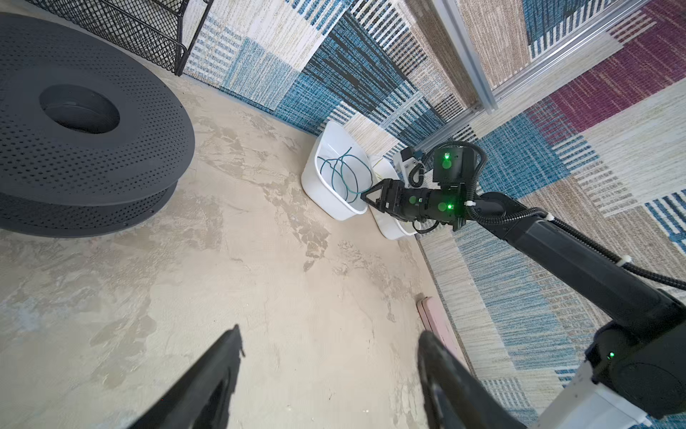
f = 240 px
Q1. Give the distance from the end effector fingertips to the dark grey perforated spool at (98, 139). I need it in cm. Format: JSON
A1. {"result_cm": 28.8}

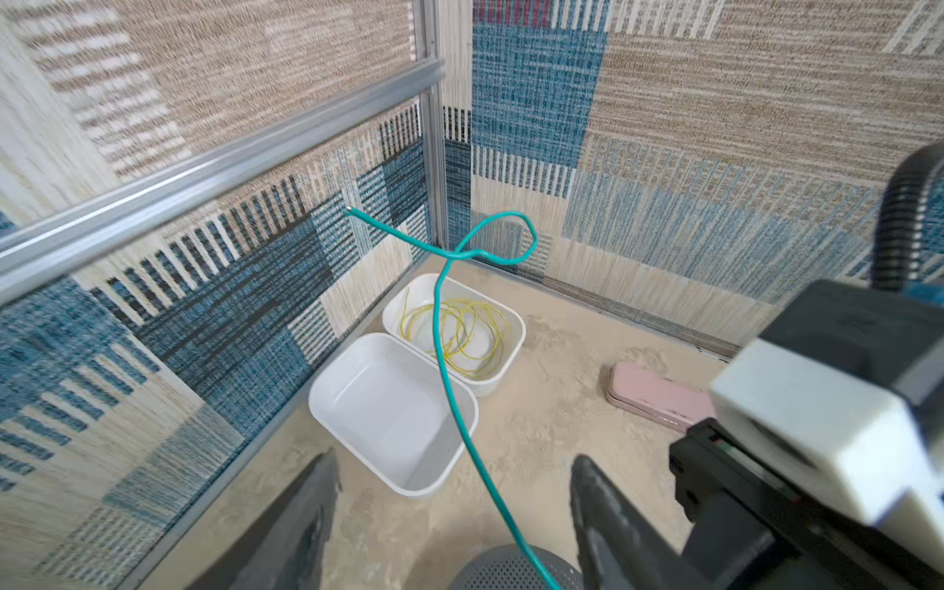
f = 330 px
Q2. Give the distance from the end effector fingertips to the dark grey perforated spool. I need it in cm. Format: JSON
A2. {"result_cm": 36.0}

